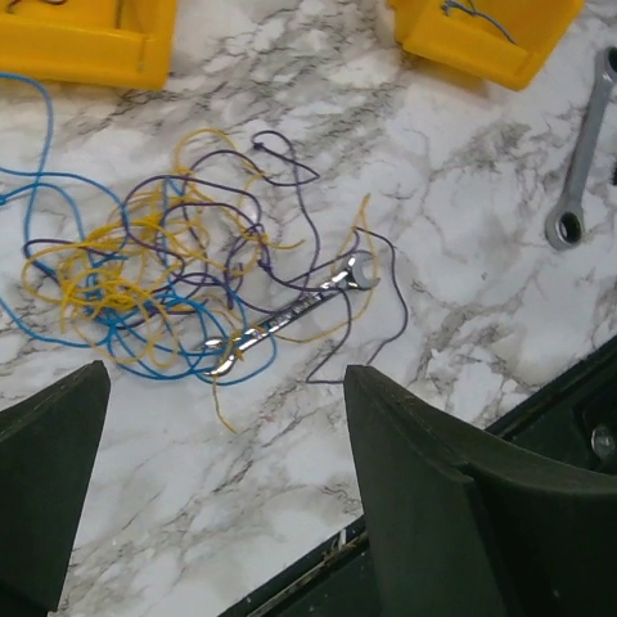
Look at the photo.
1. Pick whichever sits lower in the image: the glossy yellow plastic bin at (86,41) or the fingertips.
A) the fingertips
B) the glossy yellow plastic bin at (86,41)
A
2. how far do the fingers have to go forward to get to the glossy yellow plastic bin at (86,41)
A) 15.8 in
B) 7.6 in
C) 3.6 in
B
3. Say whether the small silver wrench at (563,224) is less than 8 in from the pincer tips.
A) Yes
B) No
B
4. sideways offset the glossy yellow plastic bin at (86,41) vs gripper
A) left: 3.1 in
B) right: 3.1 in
A
